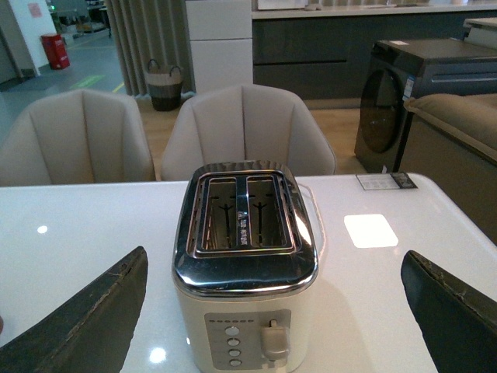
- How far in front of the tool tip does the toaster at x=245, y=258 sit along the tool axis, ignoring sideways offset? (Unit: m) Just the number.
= 0.156
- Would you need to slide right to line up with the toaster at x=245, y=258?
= no
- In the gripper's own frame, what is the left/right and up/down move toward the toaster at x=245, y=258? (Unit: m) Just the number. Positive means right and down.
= (-0.011, 0.142)
